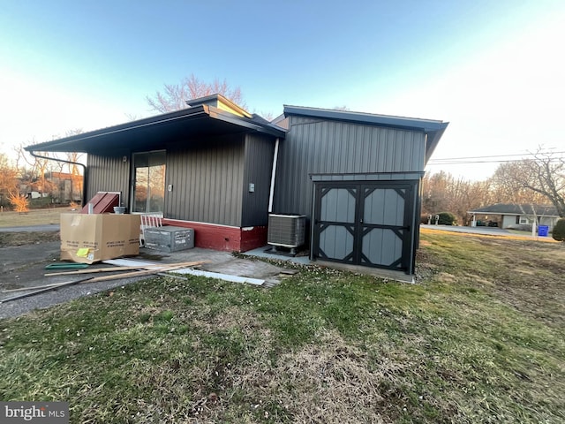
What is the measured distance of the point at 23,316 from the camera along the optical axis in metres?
2.43

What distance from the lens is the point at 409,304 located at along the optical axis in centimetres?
321

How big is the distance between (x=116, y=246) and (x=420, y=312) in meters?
5.59

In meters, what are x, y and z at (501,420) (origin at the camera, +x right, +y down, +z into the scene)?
(1.40, 1.34, 1.45)

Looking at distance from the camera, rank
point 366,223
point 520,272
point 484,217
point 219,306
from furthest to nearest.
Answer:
point 484,217 > point 520,272 > point 366,223 > point 219,306

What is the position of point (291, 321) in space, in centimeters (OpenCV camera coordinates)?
(11, 125, 260)

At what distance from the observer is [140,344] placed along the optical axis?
2029 mm

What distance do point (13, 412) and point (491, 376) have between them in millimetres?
3356

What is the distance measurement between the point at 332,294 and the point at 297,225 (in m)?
2.46

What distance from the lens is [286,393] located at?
1.61 metres

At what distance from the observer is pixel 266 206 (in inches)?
257

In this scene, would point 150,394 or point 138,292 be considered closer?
point 150,394

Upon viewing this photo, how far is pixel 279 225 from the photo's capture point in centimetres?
574

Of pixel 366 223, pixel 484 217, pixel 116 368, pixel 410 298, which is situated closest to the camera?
pixel 116 368

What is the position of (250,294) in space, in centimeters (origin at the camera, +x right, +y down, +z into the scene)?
(-46, 118, 324)

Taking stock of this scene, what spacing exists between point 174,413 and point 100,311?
1872 millimetres

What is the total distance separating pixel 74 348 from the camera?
193 cm

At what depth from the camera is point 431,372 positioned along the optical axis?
74.0 inches

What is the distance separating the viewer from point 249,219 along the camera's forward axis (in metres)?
5.95

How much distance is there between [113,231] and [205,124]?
2963 millimetres

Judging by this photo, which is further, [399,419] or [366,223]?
[366,223]

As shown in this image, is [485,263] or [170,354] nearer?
[170,354]

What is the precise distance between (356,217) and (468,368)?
9.56 feet
